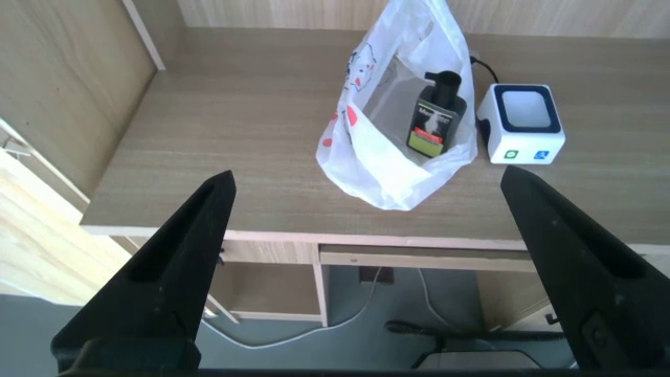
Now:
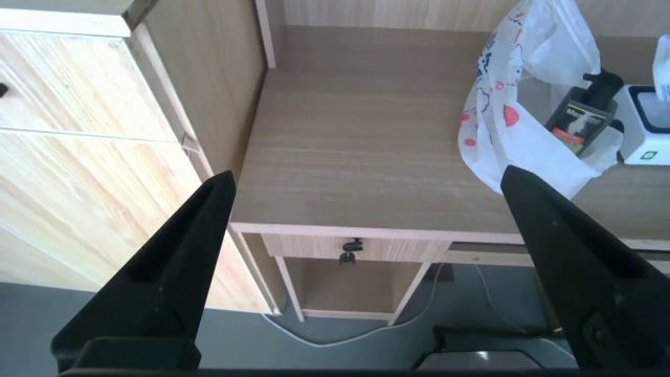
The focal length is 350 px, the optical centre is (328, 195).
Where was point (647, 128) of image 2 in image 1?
[505, 127]
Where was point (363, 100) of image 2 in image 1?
[245, 101]
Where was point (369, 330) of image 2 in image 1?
[303, 331]
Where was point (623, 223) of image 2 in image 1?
[477, 223]
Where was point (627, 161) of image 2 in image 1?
[492, 160]
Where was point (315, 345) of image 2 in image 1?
[248, 346]
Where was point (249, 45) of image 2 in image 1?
[122, 48]
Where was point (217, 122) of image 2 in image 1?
[66, 124]
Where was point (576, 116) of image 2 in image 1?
[428, 115]
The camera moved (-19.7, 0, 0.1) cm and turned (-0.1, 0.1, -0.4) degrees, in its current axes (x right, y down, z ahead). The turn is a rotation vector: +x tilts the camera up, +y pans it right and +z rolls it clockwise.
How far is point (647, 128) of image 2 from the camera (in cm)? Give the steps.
Same point in image 1: (505, 127)
Lens distortion: too large to triangulate
Depth: about 47.2 cm
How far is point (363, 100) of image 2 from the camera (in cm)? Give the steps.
Same point in image 1: (245, 101)
Lens distortion: small
Corrected for the turn = (245, 101) rotated by (0.1, -0.1, 0.4) degrees = (245, 100)
Shift in x = 245 - 363 = -118 px
Pixels from centre = 245 - 328 = -83 px
Depth = (focal length * move right - pixels from centre * move ahead) / shift = (350 * (-19.7) - (-83) * 0.1) / (-118) = (-6895 - (-8.3)) / (-118) = -6886.7 / (-118) = 58.4 cm
